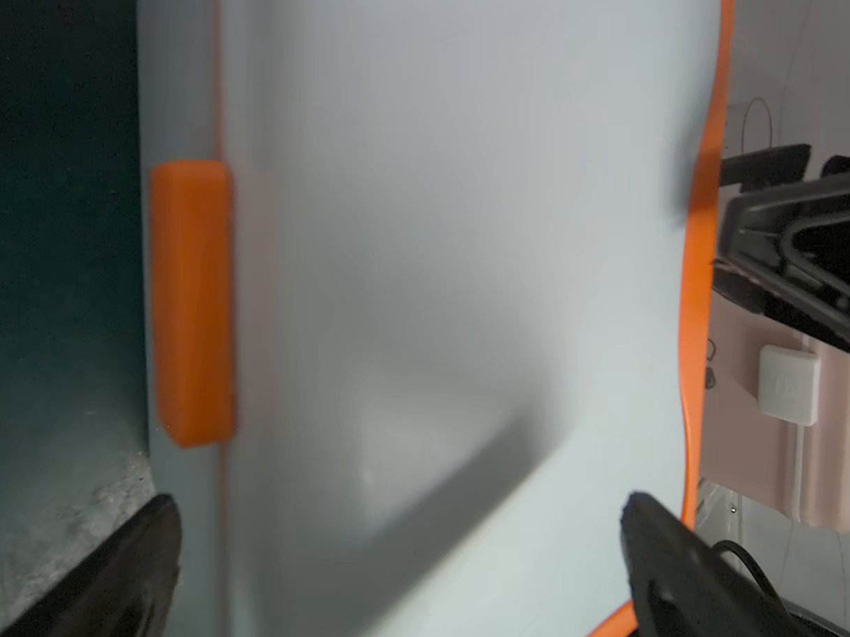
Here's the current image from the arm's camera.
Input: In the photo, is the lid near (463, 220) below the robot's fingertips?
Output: No.
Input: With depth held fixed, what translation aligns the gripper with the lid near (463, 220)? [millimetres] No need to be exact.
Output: Right by 12 mm, then up by 55 mm.
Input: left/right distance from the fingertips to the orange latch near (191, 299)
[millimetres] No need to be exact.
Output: Left by 36 mm.
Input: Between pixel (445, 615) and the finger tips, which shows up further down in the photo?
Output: Pixel (445, 615).
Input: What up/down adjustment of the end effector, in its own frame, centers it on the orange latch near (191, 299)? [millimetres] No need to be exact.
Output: Up by 47 mm.
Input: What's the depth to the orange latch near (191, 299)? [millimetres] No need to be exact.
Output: 80 mm.
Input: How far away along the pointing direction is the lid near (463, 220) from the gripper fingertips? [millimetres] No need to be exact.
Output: 20 mm.
